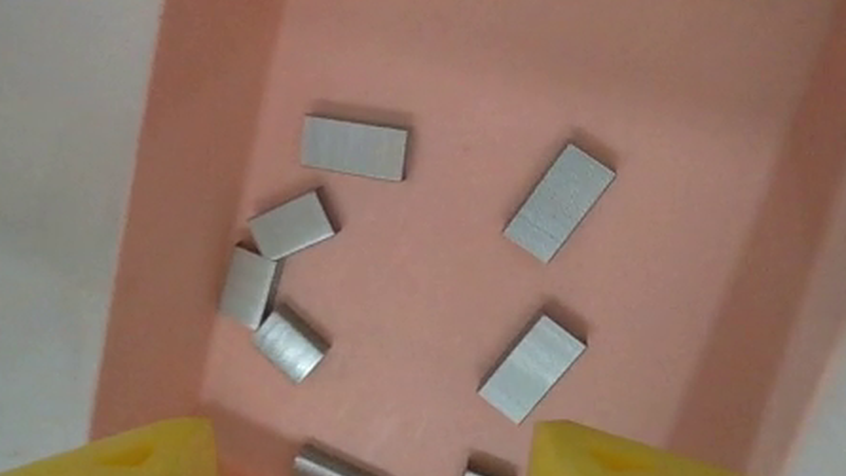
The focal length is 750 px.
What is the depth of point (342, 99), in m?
0.181
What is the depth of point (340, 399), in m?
0.194
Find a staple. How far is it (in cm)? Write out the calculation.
Position in the image: (575, 183)
Opposite edges: (524, 247), (592, 159)
Apparent span = sqrt((592 - 524)^2 + (247 - 159)^2) = 111 px
Actual span ≈ 2.6 cm
Distance = focal length * actual span / apparent span = 750 * 2.6 / 111 = 17.6 cm
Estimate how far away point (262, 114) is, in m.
0.188
